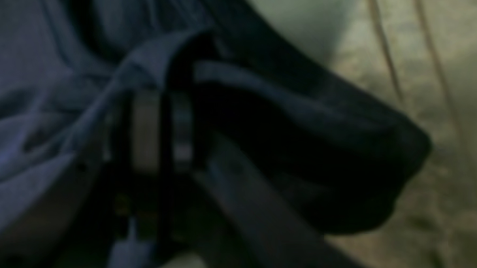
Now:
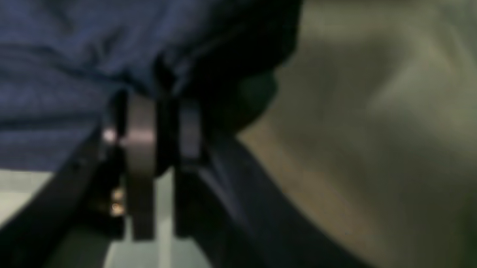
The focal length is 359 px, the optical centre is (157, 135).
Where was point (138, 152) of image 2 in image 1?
moved
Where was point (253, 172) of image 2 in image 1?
on the gripper
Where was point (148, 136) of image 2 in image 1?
moved
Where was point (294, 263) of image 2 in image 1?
on the gripper
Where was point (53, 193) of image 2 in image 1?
on the gripper
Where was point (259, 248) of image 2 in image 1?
on the gripper
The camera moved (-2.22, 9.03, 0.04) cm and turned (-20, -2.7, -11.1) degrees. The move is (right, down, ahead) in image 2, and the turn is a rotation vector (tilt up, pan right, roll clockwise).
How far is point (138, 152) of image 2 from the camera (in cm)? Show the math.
Same point in image 1: it moved, so can't triangulate
Depth by eye ≈ 9.2 cm
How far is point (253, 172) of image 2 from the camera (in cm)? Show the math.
Same point in image 1: it moves with the camera, so can't triangulate
Depth by eye ≈ 7.9 cm
